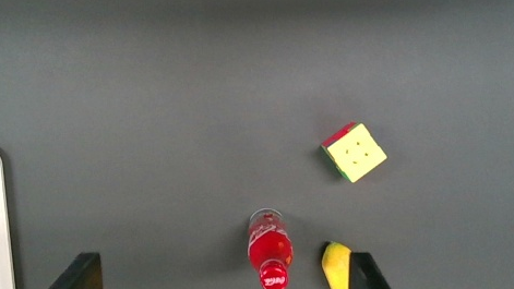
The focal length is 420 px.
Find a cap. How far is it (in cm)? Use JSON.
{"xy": [272, 273], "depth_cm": 41.4}
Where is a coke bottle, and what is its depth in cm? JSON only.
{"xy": [270, 249], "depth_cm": 45.7}
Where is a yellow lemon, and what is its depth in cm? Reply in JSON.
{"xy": [335, 257], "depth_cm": 55.6}
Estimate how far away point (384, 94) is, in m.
0.59
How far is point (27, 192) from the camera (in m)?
0.60
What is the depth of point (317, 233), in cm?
59.7
